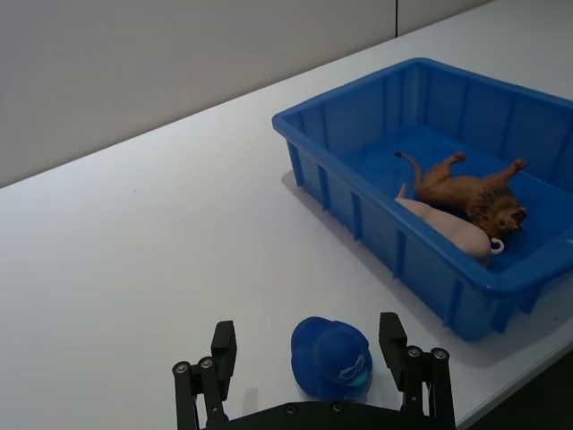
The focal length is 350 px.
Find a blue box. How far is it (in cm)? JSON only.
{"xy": [428, 109], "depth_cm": 36.1}
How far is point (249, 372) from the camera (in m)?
0.219
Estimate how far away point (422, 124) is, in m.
0.376
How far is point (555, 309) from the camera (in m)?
0.216
